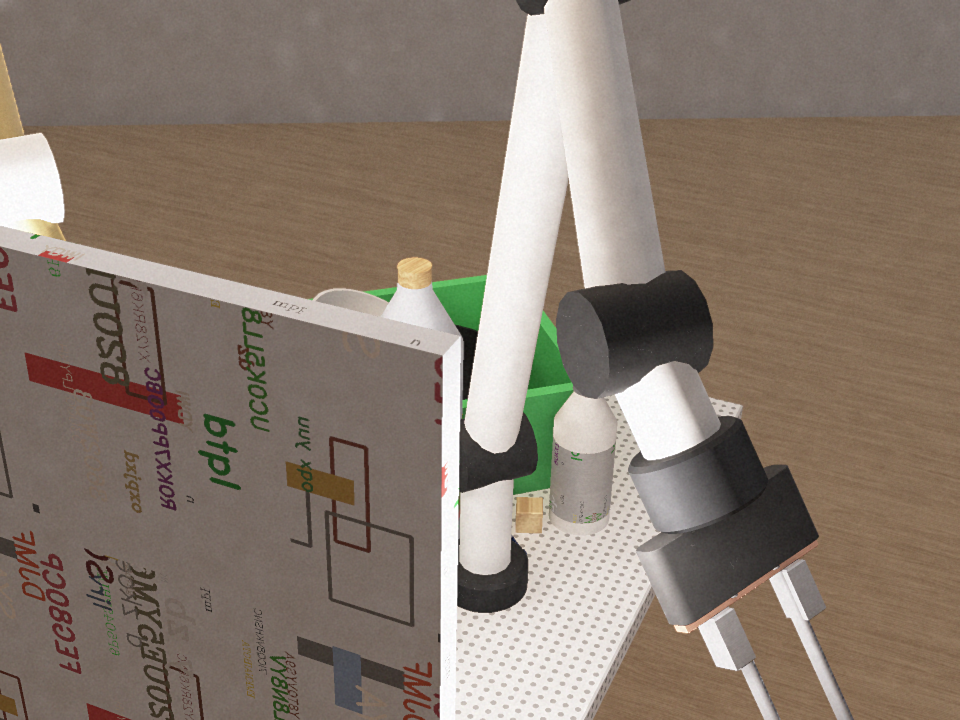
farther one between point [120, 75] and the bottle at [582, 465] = Point [120, 75]
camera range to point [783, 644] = 8 feet
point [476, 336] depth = 5 feet
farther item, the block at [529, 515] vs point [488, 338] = The block at [529, 515]
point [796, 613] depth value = 3 feet
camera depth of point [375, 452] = 2 feet
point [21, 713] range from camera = 3 feet
